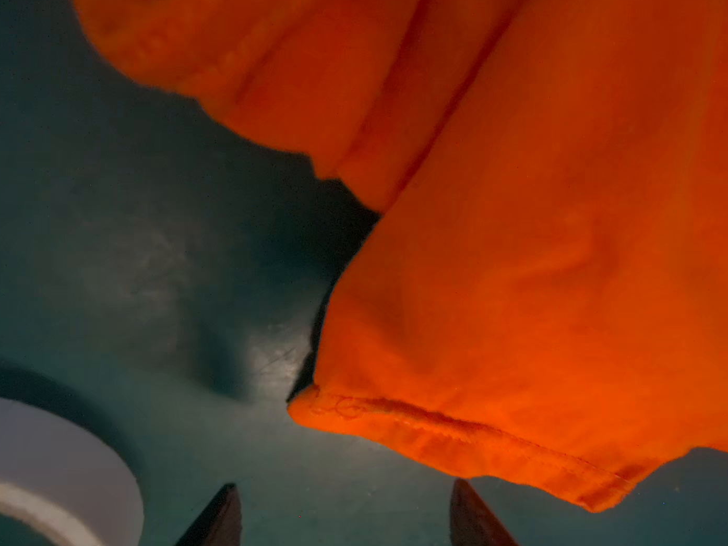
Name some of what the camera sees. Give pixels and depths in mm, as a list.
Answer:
- orange t-shirt [582, 276]: 102 mm

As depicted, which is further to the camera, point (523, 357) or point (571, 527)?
point (571, 527)

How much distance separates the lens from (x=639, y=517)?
0.189 m

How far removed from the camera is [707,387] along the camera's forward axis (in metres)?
0.134

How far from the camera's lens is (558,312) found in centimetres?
10.7

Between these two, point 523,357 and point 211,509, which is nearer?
point 211,509

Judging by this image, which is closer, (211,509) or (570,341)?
(211,509)

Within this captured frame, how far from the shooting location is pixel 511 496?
0.163 meters

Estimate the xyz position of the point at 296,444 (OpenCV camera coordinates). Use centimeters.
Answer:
(-2.5, 5.9, 12.9)

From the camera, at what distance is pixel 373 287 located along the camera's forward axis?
0.327 ft

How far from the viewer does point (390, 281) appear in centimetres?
9.8

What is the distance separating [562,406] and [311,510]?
0.342 ft

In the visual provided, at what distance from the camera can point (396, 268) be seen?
3.81 inches

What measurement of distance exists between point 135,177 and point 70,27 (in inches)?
1.20

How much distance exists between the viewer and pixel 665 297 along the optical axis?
0.108 metres

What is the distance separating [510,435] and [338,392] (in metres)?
0.072

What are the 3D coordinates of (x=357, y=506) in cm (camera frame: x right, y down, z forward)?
(-0.3, 9.1, 14.8)

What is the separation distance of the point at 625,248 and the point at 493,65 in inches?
2.30
